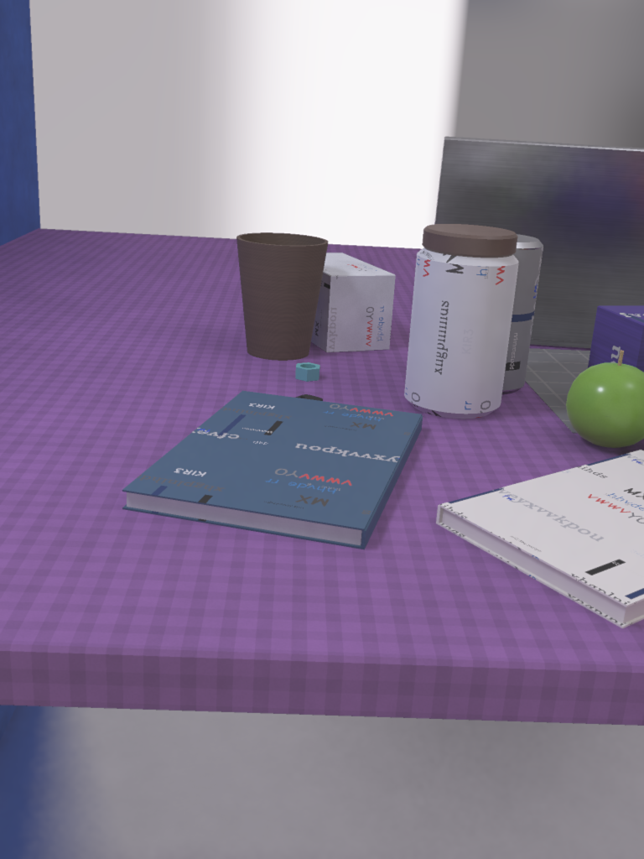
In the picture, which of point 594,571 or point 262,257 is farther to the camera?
point 262,257

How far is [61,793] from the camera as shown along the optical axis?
1.292 metres

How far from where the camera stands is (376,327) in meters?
0.833

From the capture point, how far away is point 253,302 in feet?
2.541

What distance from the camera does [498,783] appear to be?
1.359 meters

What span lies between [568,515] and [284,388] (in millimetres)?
290

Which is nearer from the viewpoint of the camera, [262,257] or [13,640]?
[13,640]

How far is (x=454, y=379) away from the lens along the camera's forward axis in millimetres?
649

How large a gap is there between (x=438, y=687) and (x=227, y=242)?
1.165 m

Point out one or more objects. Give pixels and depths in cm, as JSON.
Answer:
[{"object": "book", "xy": [568, 533], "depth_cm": 46.3}, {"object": "nut", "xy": [307, 372], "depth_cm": 73.1}]

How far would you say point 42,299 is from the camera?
97.1cm

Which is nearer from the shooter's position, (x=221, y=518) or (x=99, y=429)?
(x=221, y=518)

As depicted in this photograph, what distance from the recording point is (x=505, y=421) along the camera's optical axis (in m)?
0.665

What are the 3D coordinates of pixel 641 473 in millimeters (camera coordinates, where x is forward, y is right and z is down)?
(548, 195, 27)

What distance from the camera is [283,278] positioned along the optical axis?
75.7cm

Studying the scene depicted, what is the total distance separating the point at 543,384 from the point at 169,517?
1.306 ft

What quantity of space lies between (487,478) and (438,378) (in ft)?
0.385

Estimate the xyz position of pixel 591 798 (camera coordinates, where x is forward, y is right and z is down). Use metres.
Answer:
(1.342, 0.401, 0.549)
